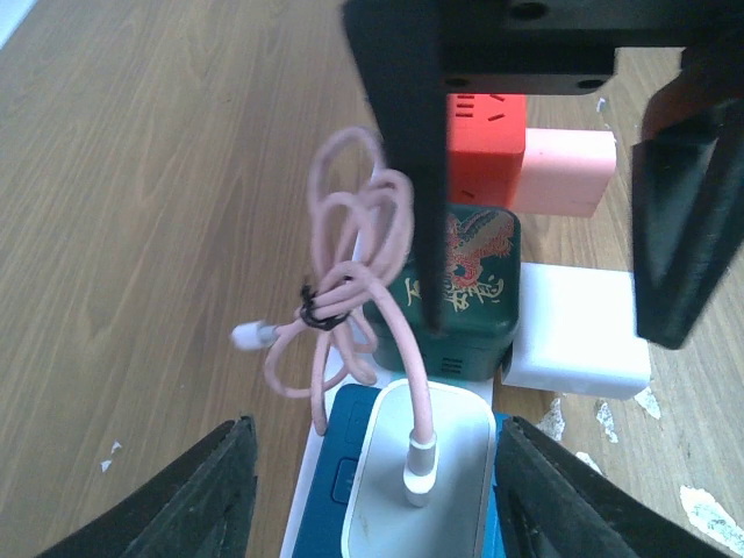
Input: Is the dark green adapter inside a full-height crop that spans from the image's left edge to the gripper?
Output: no
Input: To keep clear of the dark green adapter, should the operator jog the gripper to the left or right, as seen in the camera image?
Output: left
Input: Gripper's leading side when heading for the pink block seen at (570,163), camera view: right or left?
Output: right
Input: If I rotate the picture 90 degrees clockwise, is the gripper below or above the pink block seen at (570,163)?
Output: above
